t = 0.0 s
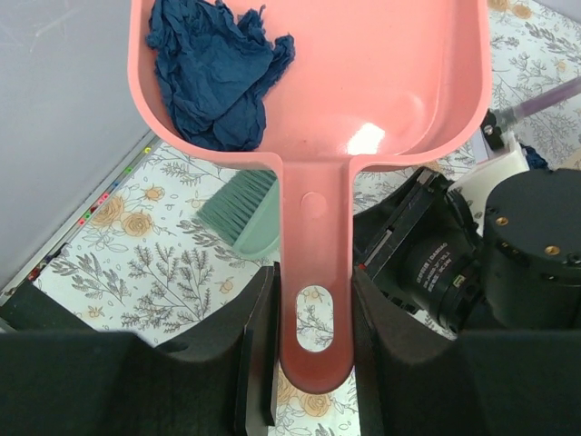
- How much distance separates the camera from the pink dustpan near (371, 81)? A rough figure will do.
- 0.18m.
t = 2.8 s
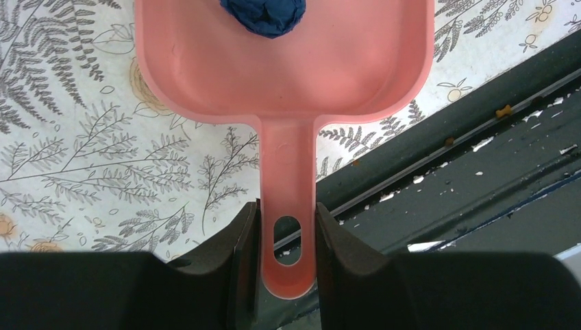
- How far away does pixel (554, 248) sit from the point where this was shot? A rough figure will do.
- 0.23m.
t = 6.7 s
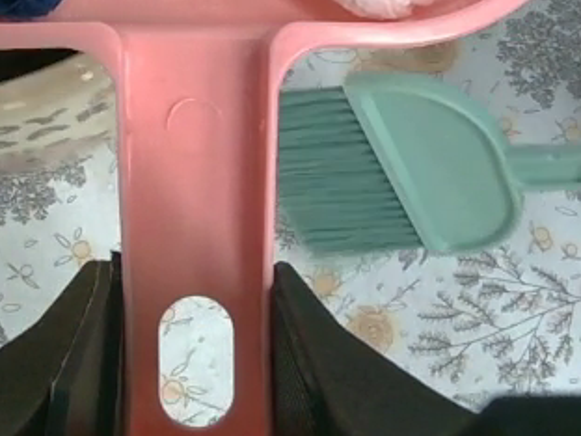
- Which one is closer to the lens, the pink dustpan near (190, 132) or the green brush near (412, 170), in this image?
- The pink dustpan.
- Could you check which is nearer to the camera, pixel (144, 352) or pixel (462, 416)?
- Pixel (462, 416).
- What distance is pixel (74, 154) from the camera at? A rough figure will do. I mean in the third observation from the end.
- 0.43m.
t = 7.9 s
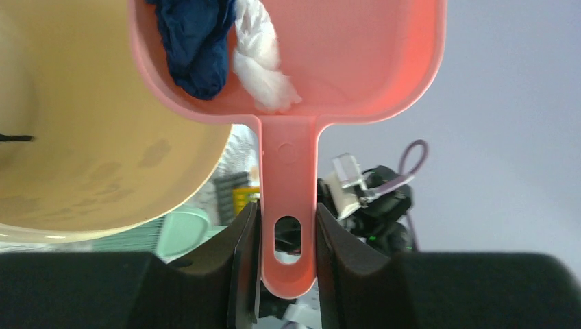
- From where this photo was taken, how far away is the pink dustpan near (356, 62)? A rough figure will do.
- 0.15m.
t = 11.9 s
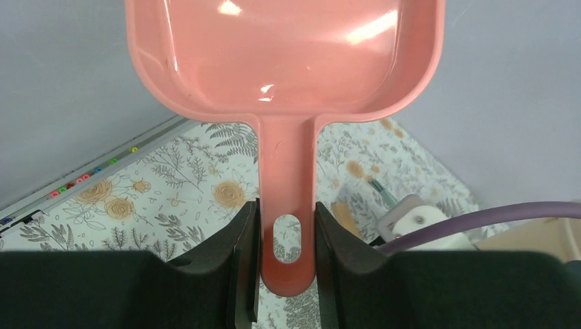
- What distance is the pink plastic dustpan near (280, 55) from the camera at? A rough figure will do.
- 0.15m.
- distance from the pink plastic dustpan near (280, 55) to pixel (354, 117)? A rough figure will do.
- 0.05m.
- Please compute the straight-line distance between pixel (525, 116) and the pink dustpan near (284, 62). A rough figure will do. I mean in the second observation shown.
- 0.17m.
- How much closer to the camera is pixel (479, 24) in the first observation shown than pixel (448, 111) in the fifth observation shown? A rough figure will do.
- 0.51m.
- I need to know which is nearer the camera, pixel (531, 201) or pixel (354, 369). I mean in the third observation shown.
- Pixel (354, 369).
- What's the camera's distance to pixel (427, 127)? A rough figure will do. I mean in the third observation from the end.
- 0.33m.
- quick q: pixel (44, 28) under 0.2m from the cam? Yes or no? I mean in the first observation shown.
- No.
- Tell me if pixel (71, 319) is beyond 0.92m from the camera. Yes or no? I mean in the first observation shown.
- No.
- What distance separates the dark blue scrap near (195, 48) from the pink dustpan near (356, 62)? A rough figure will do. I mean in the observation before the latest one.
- 0.08m.
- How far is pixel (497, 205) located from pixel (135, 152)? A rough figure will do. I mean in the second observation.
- 0.26m.
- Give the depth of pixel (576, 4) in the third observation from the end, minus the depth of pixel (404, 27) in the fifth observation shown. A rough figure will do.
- 0.36m.
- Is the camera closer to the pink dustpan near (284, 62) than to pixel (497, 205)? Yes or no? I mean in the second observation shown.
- Yes.
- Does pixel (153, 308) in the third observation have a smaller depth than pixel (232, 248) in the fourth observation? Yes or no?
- No.
